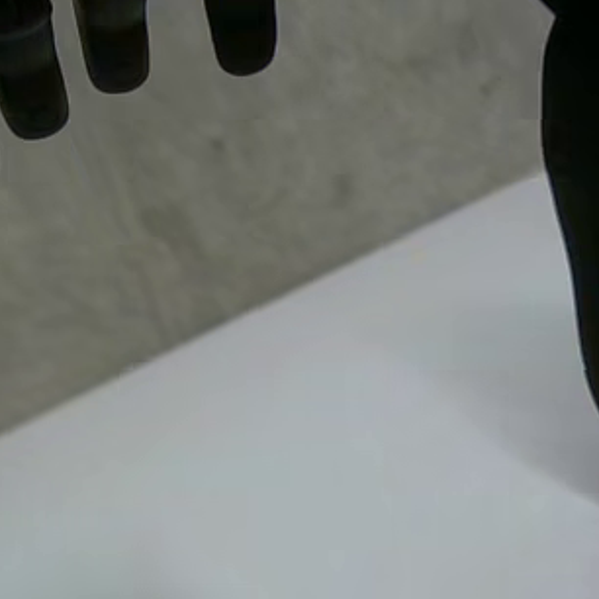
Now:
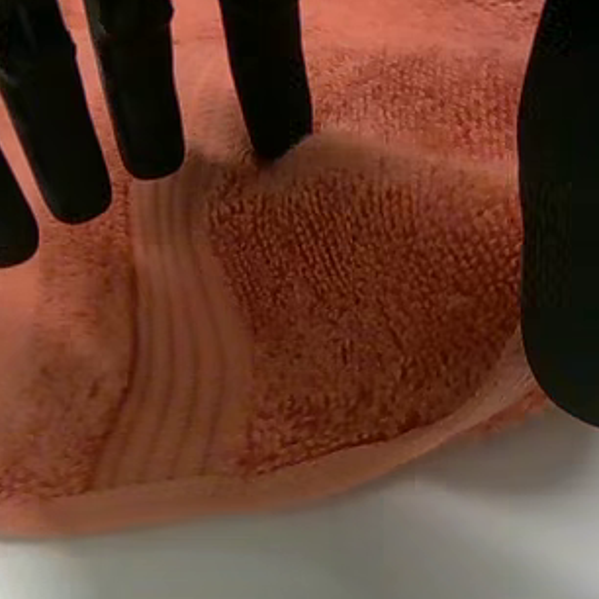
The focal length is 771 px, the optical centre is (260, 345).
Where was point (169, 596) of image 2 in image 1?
out of view
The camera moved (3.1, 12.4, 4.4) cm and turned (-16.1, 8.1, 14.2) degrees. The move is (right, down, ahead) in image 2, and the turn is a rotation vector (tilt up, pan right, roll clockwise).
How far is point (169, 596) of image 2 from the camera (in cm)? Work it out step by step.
Same point in image 1: out of view, so can't triangulate
Depth by eye ≈ 13.7 cm
